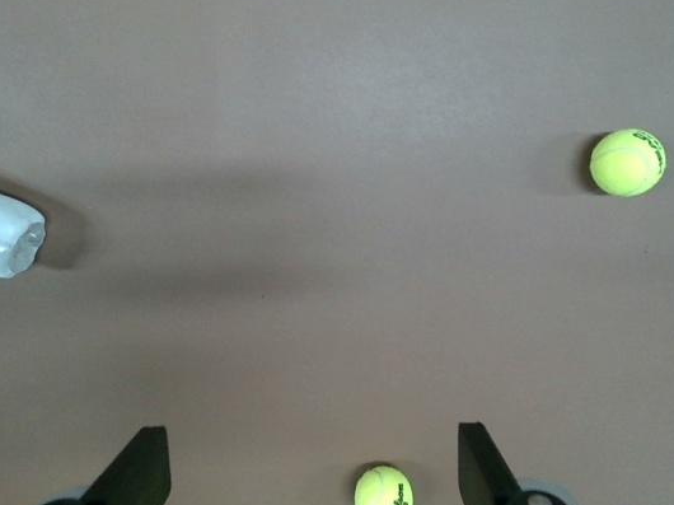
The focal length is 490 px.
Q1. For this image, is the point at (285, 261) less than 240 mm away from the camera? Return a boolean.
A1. false

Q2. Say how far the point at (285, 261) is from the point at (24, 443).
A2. It comes to 37.3 cm.

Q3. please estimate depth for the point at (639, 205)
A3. Close to 52.9 cm.

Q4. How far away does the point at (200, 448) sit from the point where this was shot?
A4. 58.1 cm or so.

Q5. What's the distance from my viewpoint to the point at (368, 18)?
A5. 47.3 cm.

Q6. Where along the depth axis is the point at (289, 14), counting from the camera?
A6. I'd estimate 47.0 cm.

